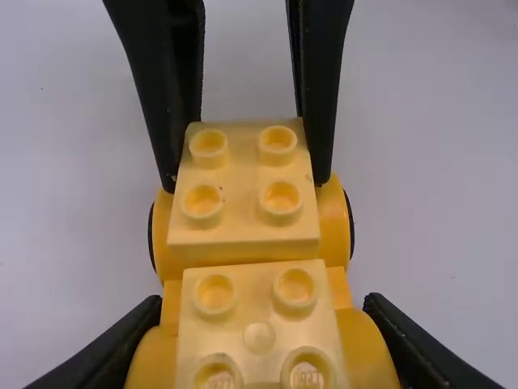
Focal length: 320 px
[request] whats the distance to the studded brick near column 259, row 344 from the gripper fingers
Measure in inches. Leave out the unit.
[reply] 1.4
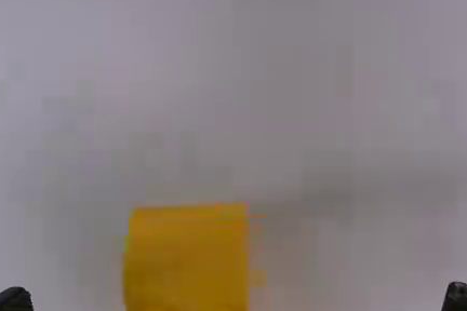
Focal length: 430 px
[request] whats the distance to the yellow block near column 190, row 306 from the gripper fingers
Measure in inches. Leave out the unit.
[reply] 0.5
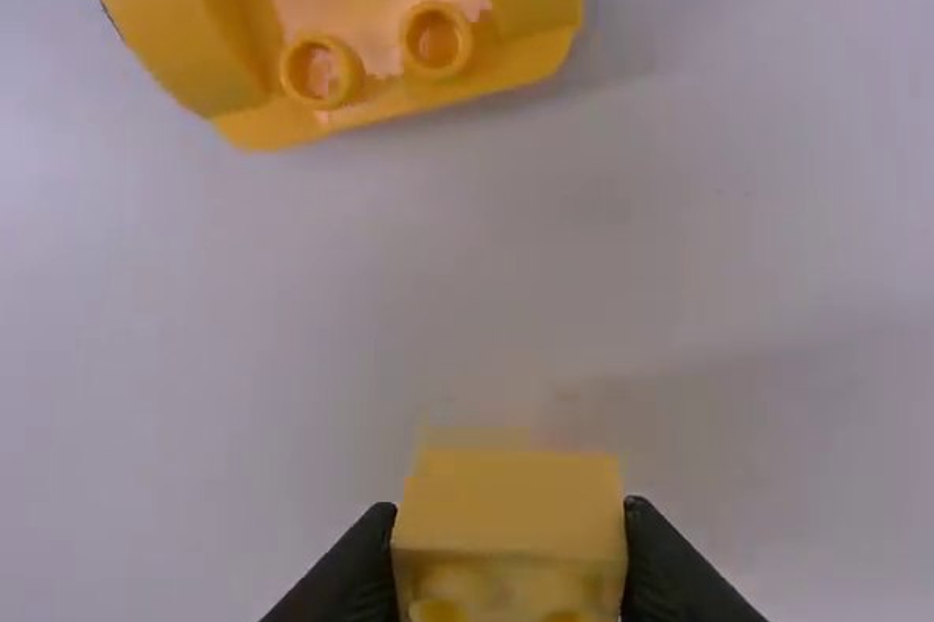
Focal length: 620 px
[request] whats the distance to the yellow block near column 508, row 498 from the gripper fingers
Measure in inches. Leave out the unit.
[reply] 0.4
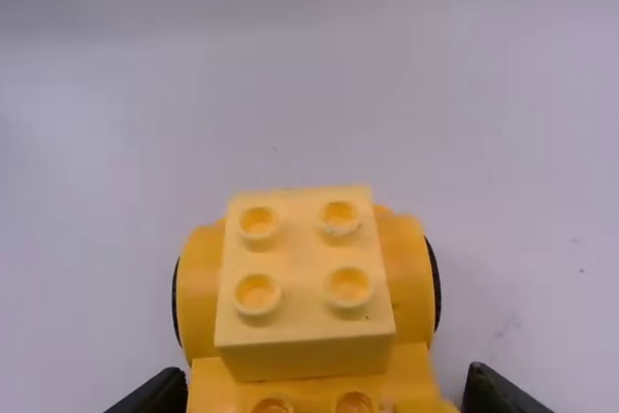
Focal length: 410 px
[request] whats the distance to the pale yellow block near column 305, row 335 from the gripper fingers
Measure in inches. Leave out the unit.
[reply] 1.2
